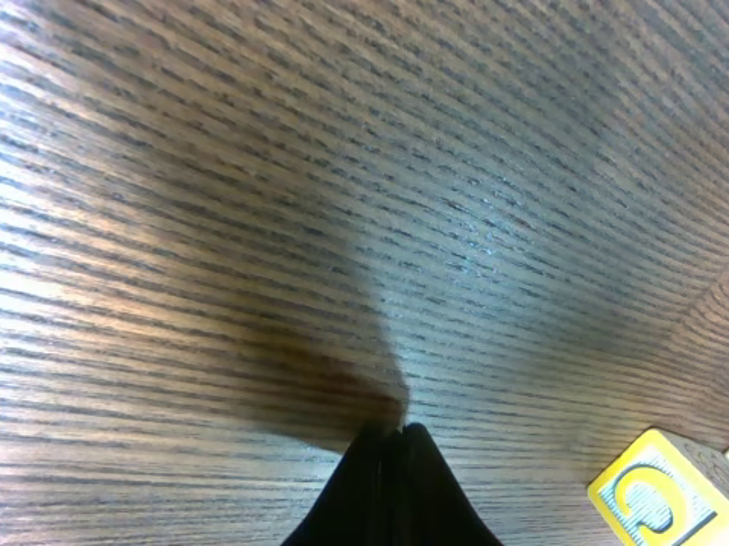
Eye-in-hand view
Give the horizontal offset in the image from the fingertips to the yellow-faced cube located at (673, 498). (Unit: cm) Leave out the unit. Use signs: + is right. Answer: 7.4
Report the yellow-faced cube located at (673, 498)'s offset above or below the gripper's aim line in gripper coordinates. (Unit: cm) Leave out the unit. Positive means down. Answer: 3.8
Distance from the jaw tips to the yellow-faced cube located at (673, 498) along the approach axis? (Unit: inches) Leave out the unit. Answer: 0.8
